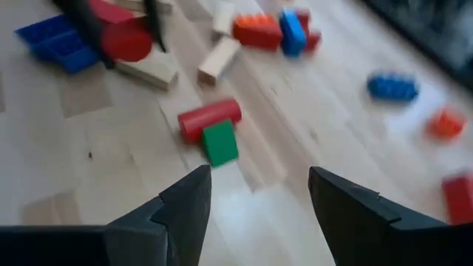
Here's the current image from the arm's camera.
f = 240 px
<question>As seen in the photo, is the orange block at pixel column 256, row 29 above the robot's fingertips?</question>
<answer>Yes</answer>
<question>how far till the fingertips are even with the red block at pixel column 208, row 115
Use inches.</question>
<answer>5.2 inches</answer>
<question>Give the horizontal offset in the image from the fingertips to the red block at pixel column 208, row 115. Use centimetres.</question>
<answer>Left: 4.4 centimetres</answer>
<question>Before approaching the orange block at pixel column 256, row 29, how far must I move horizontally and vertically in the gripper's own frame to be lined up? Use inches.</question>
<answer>Right: 0.4 inches and up: 2.9 inches</answer>
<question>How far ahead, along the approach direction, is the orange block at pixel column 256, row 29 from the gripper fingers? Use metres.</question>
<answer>0.256 metres</answer>
